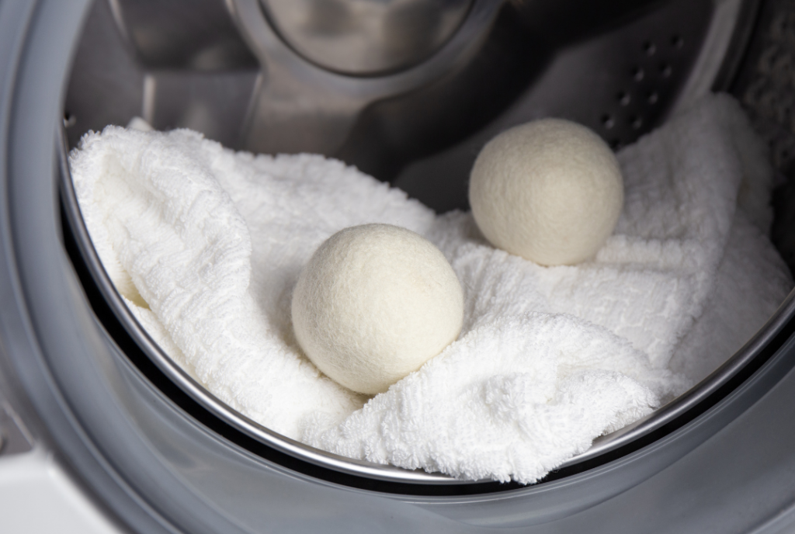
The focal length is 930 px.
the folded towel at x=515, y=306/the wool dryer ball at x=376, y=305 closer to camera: The wool dryer ball.
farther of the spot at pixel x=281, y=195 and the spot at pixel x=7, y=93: The spot at pixel x=281, y=195.
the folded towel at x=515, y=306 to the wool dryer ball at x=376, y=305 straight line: 83 millimetres.
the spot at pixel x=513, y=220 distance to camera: 432 millimetres.
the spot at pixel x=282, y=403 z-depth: 394 millimetres.
